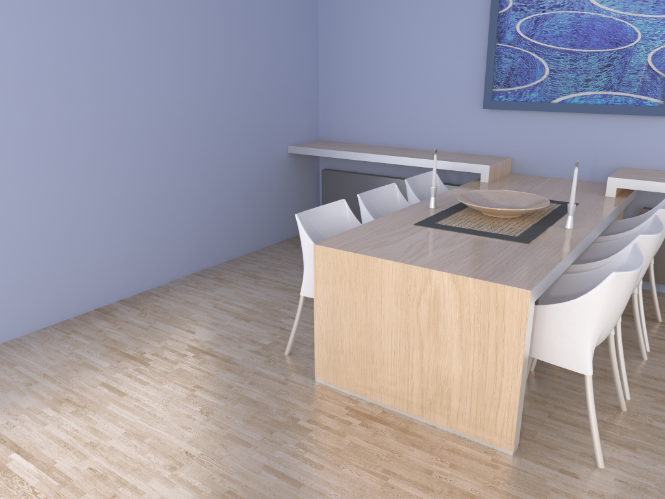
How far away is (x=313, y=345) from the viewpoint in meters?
3.25

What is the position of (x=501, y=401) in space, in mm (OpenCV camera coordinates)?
(674, 604, 2295)

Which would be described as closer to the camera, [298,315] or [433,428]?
[433,428]

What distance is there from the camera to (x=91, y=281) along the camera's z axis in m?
3.68

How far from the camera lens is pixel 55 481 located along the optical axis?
2.19 meters

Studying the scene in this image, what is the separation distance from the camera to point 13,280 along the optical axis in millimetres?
3271

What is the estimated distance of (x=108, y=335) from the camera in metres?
3.37

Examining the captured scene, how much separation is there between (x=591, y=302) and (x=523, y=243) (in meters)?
0.57

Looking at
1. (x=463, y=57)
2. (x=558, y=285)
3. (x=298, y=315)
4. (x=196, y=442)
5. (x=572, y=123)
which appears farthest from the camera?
(x=463, y=57)

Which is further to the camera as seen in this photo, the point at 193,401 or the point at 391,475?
the point at 193,401

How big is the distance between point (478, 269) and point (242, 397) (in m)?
1.27

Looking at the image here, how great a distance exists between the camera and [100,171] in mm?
3599

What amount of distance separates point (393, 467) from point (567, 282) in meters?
1.15

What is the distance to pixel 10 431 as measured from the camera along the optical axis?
2.49 meters

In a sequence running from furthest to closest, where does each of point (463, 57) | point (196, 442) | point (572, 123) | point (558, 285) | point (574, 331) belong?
point (463, 57), point (572, 123), point (558, 285), point (196, 442), point (574, 331)

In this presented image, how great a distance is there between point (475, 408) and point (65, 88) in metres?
2.82

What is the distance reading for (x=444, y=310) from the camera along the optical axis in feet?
7.69

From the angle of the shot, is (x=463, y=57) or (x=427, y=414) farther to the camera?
(x=463, y=57)

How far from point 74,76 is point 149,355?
168 centimetres

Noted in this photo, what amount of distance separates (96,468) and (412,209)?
2.05m

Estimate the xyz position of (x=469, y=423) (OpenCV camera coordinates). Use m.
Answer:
(0.57, 0.73, 2.41)

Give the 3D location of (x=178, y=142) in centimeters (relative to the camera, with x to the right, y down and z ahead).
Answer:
(-109, -75, 405)

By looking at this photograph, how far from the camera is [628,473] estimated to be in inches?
87.7
